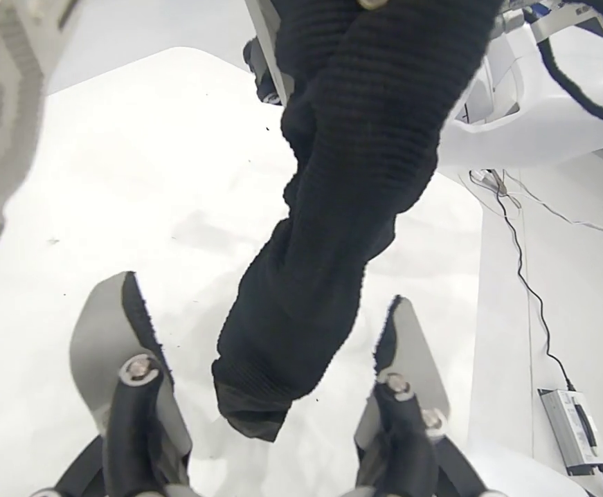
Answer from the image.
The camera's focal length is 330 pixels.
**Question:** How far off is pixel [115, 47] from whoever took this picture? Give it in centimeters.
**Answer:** Around 181 cm.

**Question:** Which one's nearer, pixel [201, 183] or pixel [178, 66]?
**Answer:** Pixel [201, 183].

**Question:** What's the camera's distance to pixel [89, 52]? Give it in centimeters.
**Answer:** Around 170 cm.

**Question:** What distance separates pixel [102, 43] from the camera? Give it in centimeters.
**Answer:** Around 179 cm.

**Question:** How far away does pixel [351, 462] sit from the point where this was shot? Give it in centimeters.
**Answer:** Around 24 cm.

